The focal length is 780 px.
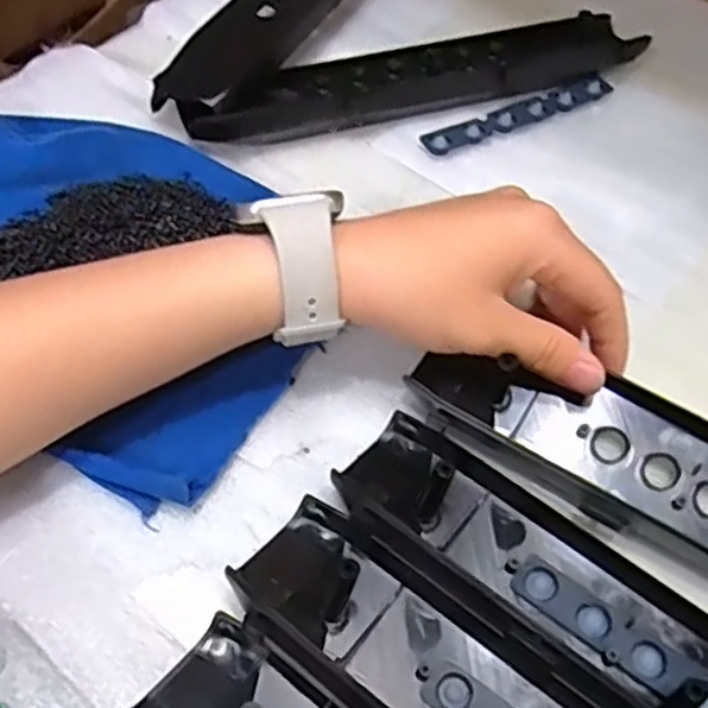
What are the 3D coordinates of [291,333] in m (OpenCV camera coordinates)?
(-0.023, -0.008, 0.282)

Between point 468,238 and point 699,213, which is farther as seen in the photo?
point 699,213

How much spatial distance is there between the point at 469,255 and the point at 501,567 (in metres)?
0.12

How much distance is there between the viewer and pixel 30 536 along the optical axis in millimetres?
298

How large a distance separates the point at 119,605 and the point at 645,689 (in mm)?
188

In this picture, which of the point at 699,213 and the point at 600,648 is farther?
the point at 699,213

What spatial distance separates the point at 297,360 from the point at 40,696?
0.526 feet

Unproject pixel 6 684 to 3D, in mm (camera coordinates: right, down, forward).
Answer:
(-120, 114, 269)

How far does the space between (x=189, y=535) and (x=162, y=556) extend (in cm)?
1.3

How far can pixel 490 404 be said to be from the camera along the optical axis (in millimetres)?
328

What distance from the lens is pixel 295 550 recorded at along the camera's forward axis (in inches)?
11.40

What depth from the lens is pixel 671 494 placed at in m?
0.31

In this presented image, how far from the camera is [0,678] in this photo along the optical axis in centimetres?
27.0

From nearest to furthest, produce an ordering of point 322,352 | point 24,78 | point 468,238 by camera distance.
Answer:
1. point 468,238
2. point 322,352
3. point 24,78

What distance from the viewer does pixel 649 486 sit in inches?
12.27

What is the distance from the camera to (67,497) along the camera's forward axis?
0.31 m

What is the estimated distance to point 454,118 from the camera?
0.44m

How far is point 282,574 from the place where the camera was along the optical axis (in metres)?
0.28

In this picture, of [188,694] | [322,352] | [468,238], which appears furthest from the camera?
[322,352]

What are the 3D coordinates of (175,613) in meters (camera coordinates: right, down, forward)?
(-0.064, 0.094, 0.280)

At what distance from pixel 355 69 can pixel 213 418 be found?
0.779 feet

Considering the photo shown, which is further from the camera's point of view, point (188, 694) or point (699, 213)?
point (699, 213)

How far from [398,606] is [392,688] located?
0.03 metres
